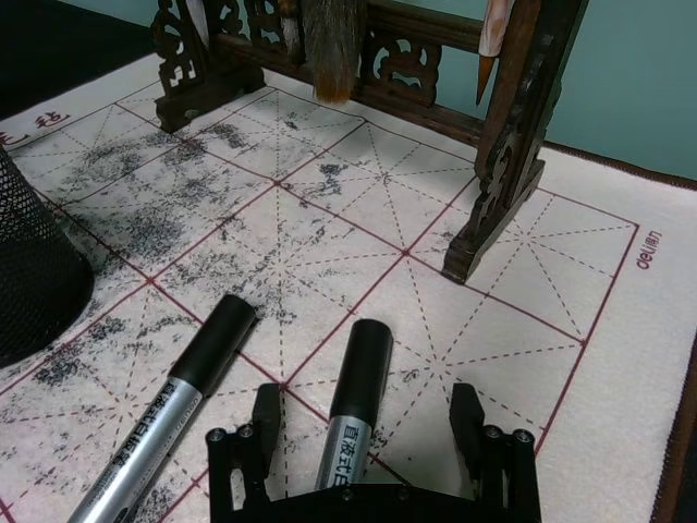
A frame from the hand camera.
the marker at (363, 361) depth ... 0.182 m
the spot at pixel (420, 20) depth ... 0.205 m
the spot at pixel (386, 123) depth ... 0.336 m
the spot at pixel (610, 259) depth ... 0.236 m
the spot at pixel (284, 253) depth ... 0.247 m
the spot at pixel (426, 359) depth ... 0.200 m
